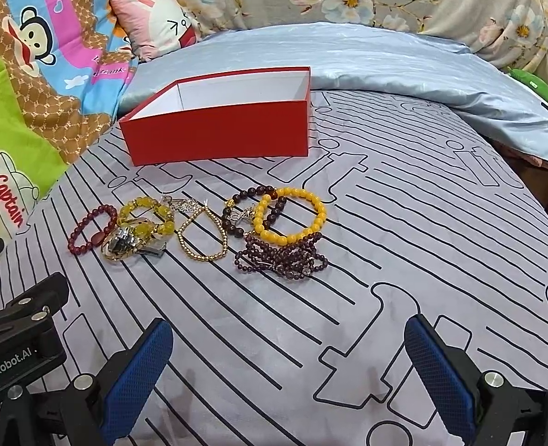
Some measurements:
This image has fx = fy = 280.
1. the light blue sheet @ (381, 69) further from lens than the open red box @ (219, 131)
Yes.
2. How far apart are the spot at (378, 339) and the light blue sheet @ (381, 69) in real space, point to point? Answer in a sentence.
The actual distance between the spot at (378, 339) and the light blue sheet @ (381, 69) is close to 0.559 m.
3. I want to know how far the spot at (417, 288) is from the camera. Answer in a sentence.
From the viewpoint of this photo, the spot at (417, 288) is 0.180 m away.
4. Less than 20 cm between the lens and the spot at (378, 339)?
Yes.
